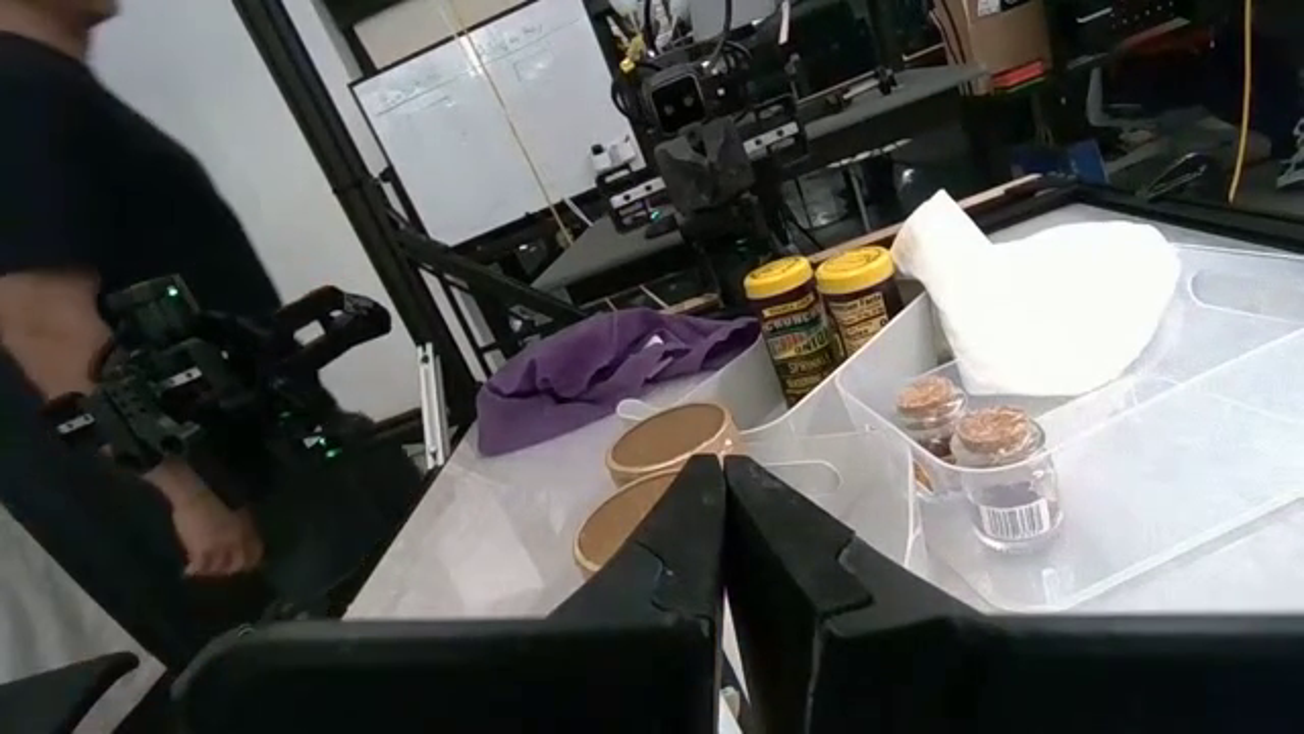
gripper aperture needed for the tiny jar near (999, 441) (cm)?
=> roughly 3.9cm
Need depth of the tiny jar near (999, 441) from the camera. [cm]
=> roughly 29.0cm
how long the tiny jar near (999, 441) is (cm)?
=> roughly 6.8cm
